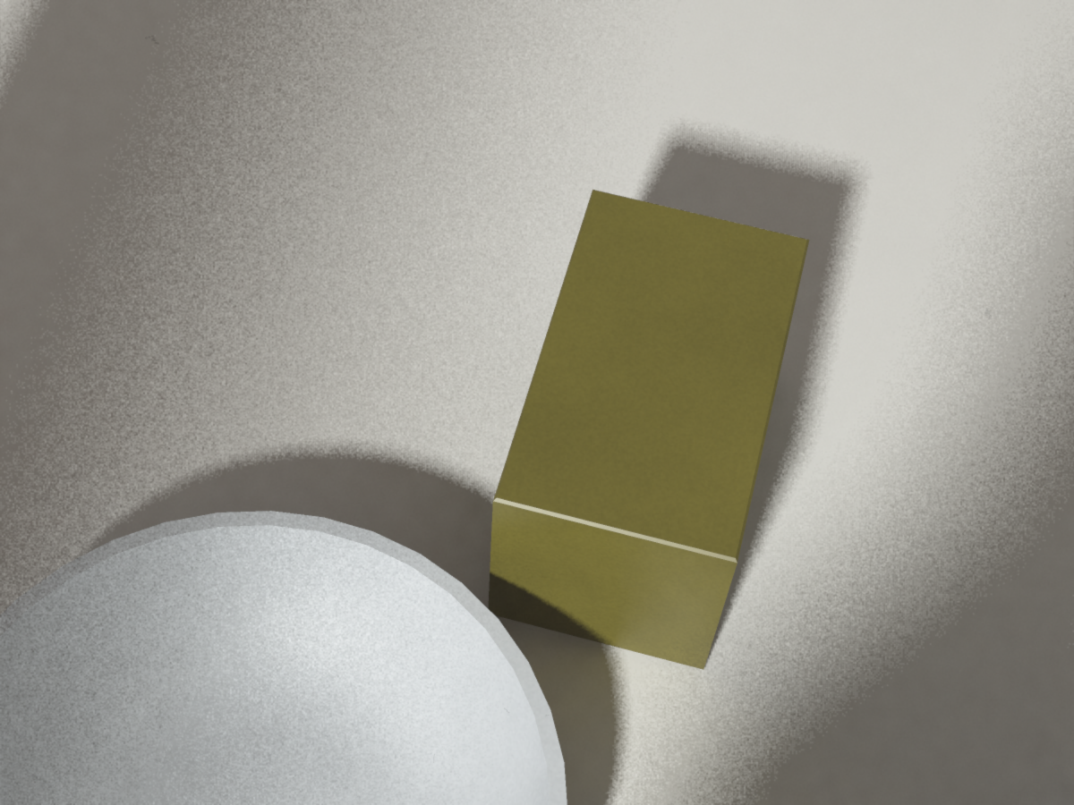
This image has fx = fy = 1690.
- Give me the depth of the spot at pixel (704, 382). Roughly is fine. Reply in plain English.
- 0.31 m or so.
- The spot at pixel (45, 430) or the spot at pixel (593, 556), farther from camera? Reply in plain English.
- I'd go with the spot at pixel (45, 430).
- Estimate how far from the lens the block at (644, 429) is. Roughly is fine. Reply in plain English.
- About 0.30 m.
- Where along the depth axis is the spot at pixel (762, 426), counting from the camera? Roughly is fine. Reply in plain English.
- I'd estimate 0.30 m.
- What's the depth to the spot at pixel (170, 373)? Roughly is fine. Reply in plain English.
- Depth: 0.36 m.
